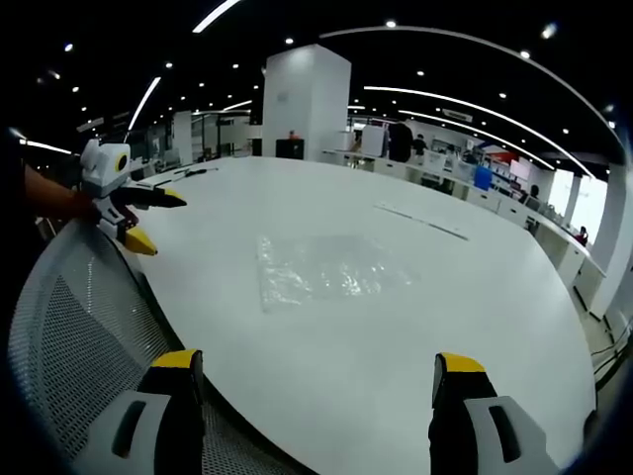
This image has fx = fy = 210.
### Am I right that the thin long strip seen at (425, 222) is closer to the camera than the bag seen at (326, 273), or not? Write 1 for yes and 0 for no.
0

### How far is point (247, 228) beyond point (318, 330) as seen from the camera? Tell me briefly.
By about 8.0 in.

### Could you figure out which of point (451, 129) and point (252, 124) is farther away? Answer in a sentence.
Point (451, 129) is further.

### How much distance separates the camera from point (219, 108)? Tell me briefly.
186.1 in or so.

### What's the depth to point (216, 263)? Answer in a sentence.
Its depth is about 12.1 in.

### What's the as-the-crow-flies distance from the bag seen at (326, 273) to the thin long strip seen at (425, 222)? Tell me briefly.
Best guess: 15.2 in.

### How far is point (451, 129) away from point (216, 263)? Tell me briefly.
About 268.5 in, straight-line.

